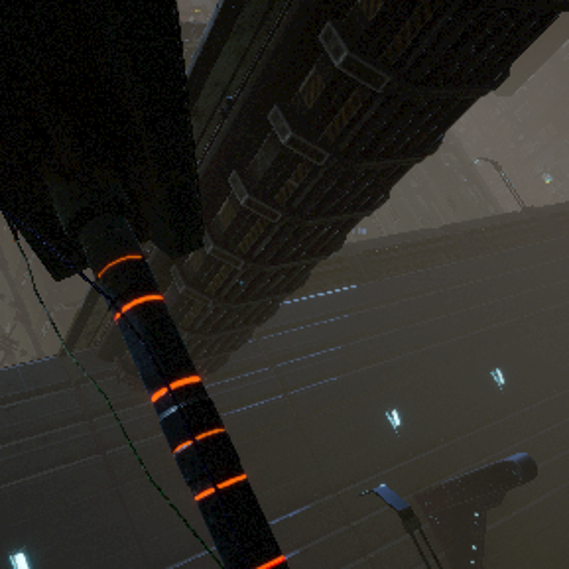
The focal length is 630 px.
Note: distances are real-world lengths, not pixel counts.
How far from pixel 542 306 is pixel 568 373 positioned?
2.84m

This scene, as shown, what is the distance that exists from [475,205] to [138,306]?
4650 centimetres

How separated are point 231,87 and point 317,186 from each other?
2.03 meters

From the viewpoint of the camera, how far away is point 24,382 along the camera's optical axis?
47.6 feet

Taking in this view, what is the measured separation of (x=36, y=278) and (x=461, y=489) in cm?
2111

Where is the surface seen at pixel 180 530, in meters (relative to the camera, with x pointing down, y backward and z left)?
(6.10, -14.70, 2.56)

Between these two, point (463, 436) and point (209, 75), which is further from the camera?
point (463, 436)

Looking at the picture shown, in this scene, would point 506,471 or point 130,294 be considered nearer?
point 130,294

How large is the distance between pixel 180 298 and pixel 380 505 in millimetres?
9385

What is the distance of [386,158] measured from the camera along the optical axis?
1062 centimetres

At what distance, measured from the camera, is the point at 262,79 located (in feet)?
32.4

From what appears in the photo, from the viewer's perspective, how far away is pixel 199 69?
9847 millimetres

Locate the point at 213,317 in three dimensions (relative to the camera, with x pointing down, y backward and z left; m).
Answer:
(0.74, -13.35, 1.54)

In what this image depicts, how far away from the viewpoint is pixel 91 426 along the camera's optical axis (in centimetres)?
1509

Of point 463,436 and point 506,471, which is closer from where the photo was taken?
point 506,471

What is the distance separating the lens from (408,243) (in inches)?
1030

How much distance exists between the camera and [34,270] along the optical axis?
95.7 ft

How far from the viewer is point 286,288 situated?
1398cm

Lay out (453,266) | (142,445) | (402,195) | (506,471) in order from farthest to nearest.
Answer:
(402,195), (453,266), (506,471), (142,445)

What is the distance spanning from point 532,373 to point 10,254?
24.4m

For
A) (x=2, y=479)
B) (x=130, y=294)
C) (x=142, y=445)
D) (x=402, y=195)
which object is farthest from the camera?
(x=402, y=195)

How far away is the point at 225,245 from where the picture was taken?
11686mm

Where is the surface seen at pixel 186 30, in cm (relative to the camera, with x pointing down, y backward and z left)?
(-947, -2621, 403)
